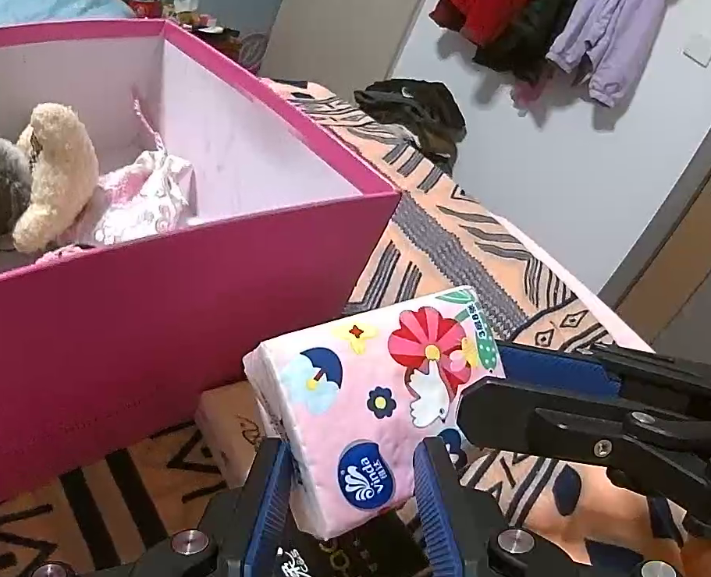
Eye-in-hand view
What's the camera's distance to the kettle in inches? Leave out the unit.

Not in frame.

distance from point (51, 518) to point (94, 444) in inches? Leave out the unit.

1.4

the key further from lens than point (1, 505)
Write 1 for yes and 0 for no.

Not visible.

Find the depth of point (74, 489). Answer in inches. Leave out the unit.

5.9

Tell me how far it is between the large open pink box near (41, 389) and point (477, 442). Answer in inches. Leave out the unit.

4.9

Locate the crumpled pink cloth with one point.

(143, 194)

